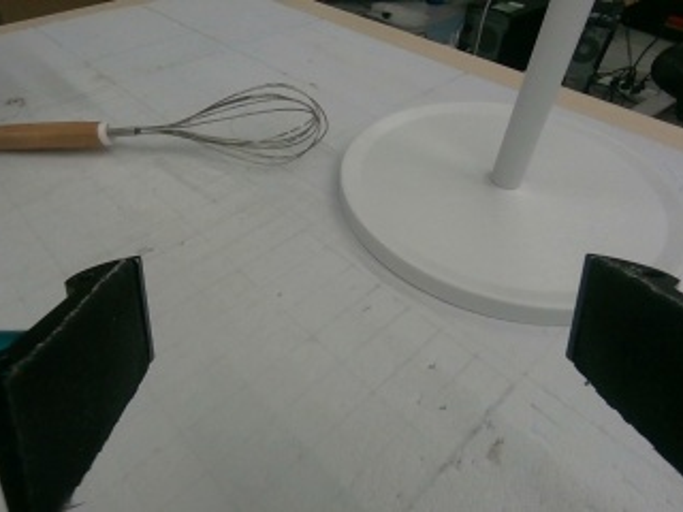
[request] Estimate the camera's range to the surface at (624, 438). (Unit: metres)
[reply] It's 0.190 m away.
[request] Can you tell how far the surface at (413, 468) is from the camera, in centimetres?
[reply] Roughly 17.6 cm from the viewpoint.
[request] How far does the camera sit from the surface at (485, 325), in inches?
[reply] About 8.9 in from the camera.
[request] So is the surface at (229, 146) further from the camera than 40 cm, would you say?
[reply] nope
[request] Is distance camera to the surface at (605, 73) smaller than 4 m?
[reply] yep
